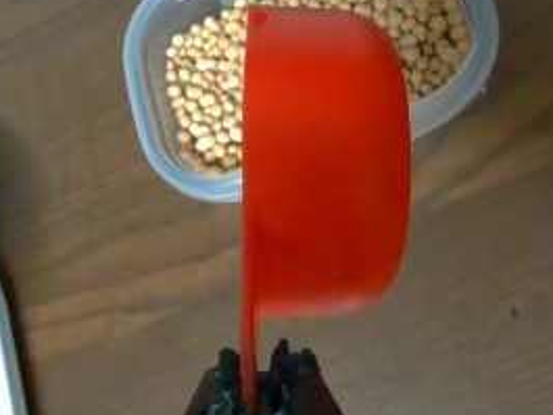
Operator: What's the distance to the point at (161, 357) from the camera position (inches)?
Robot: 14.0 inches
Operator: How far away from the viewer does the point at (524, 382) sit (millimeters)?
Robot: 301 millimeters
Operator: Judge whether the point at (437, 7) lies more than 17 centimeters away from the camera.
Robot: yes
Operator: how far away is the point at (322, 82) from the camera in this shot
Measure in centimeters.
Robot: 9.6 centimeters
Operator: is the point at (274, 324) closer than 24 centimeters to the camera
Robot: no
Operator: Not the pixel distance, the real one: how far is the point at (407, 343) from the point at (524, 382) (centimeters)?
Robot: 5.2 centimeters
